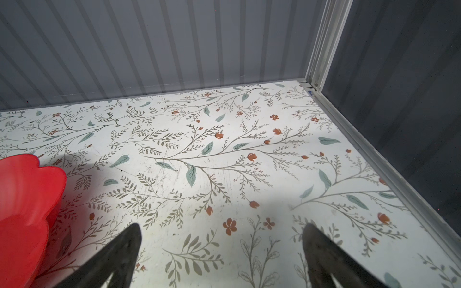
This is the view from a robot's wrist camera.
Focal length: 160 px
<question>Tell me the distance from the viewpoint to the red flower-shaped fruit bowl seen at (x=32, y=186). (Unit: cm)</question>
<answer>approx. 21.4 cm</answer>
<question>left or right for the red flower-shaped fruit bowl seen at (x=32, y=186)</question>
<answer>left</answer>
